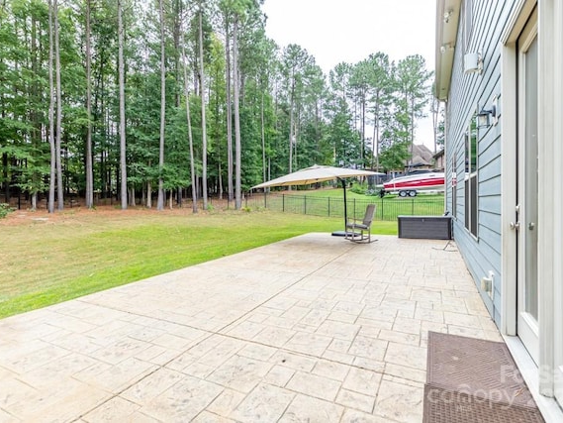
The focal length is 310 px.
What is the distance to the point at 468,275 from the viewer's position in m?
4.34

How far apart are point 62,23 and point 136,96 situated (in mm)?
4928

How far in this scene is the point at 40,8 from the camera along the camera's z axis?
49.6ft

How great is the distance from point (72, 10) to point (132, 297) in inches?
821

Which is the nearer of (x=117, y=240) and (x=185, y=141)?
(x=117, y=240)

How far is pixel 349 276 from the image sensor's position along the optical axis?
14.3ft

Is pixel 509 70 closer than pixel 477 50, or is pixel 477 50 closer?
pixel 509 70

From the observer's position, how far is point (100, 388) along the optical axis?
6.24ft

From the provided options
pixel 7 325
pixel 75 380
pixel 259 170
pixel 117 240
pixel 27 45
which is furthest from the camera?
pixel 259 170

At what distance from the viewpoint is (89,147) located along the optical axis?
17.7 m

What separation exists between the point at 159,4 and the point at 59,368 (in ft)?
61.9

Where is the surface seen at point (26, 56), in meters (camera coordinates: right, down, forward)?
(-13.03, -7.88, 15.84)

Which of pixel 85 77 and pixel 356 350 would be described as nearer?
pixel 356 350

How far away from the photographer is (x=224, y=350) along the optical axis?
2.36 metres

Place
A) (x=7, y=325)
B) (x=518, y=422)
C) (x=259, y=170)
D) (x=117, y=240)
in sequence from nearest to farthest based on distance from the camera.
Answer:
(x=518, y=422), (x=7, y=325), (x=117, y=240), (x=259, y=170)

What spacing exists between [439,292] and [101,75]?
80.1 ft

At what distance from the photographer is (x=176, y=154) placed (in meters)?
18.5

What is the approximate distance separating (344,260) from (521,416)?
3898 mm

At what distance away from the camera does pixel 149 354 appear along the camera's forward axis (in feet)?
7.60

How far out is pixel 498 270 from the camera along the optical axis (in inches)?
104

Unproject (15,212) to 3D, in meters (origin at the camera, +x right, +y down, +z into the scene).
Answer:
(-12.32, 0.05, 14.37)

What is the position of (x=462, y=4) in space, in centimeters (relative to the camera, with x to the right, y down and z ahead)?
(311, -355, 521)

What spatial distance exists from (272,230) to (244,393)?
9194 millimetres
